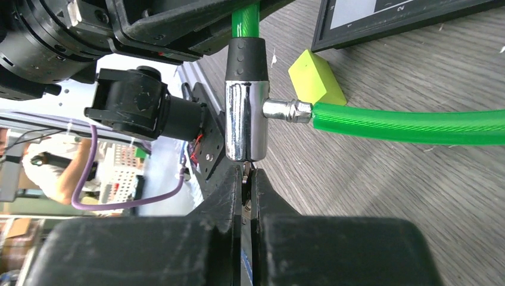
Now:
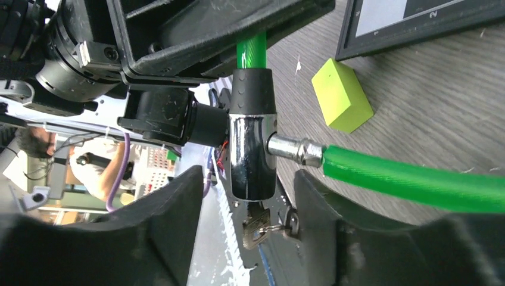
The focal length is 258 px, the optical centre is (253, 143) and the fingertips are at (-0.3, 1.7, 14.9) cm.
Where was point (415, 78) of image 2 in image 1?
[384, 68]
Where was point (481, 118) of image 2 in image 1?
[440, 102]
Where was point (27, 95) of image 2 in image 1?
out of view
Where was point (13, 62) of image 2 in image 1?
out of view
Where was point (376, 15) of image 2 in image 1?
[349, 9]
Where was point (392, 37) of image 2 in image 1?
[365, 29]
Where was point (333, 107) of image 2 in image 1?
[309, 95]
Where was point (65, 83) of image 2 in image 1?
[29, 59]
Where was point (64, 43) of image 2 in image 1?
[33, 11]
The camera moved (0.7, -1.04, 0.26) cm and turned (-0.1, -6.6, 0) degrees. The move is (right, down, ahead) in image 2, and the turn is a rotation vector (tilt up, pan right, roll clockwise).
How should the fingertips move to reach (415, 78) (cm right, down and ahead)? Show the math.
Same point in image 1: (384, 68)
Lens distortion: small
With the camera's turn undone = (384, 68) rotated by (0.1, 6.6, 0) degrees = (424, 62)
Disparity in y = 62 - 78 = -16 px
Pixels from centre = 62 - 143 = -81 px
Depth = (focal length * move down - pixels from centre * move ahead) / disparity = (258 * (-1.04) - (-81) * 0.26) / (-16) = (-268.32 - (-21.06)) / (-16) = -247.26 / (-16) = 15.5 cm
Right of the camera = (x - centre x) * depth / focal length = (415 - 253) * 15.5 / 258 = 9.7 cm
Down from the camera = (y - centre y) * depth / focal length = (78 - 143) * 15.5 / 258 = -3.9 cm
From the fingertips = (right, down, depth) - fingertips = (9.7, -3.9, 15.5) - (-0.3, 1.7, 14.9) = (10.0, -5.6, 0.6) cm
Between the fingers? no
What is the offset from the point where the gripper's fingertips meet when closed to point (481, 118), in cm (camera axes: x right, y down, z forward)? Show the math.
Same point in image 1: (440, 102)
Lens distortion: small
With the camera's turn undone = (440, 102) rotated by (0.1, 6.6, 0) degrees = (490, 97)
Disparity in y = 97 - 118 = -21 px
Pixels from centre = 97 - 143 = -46 px
Depth = (focal length * move down - pixels from centre * move ahead) / disparity = (258 * (-1.04) - (-46) * 0.26) / (-21) = (-268.32 - (-11.96)) / (-21) = -256.36 / (-21) = 12.2 cm
Right of the camera = (x - centre x) * depth / focal length = (481 - 253) * 12.2 / 258 = 10.8 cm
Down from the camera = (y - centre y) * depth / focal length = (118 - 143) * 12.2 / 258 = -1.2 cm
From the fingertips = (right, down, depth) - fingertips = (10.8, -1.2, 12.2) - (-0.3, 1.7, 14.9) = (11.1, -2.9, -2.7) cm
Between the fingers? no
